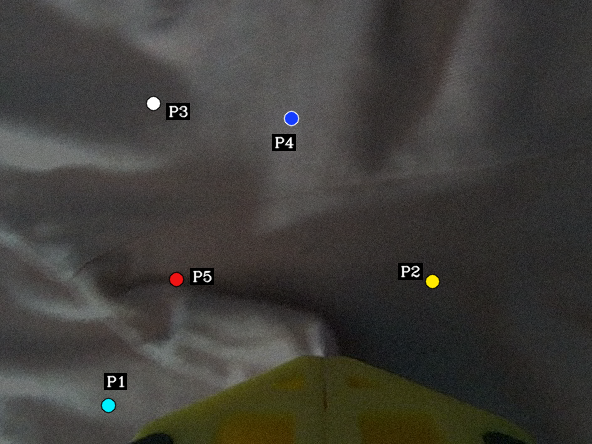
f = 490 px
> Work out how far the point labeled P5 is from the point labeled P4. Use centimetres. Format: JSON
{"estimate_cm": 7.2}
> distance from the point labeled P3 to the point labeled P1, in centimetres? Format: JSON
{"estimate_cm": 12.0}
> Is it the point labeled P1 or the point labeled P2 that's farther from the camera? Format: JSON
{"estimate": "point labeled P1"}
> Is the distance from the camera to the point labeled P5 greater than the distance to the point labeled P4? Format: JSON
{"estimate": true}
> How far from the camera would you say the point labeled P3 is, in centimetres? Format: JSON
{"estimate_cm": 16.3}
